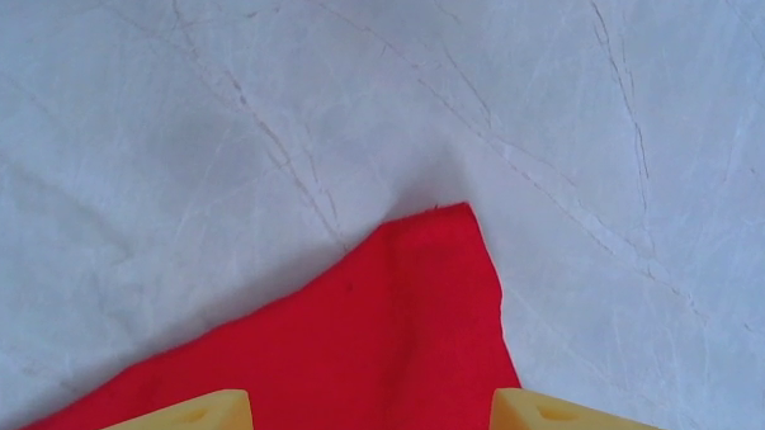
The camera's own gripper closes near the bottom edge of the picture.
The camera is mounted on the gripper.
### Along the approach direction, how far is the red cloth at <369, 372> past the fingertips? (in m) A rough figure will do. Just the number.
0.05

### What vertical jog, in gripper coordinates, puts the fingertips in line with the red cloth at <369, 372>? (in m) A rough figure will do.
0.03 down

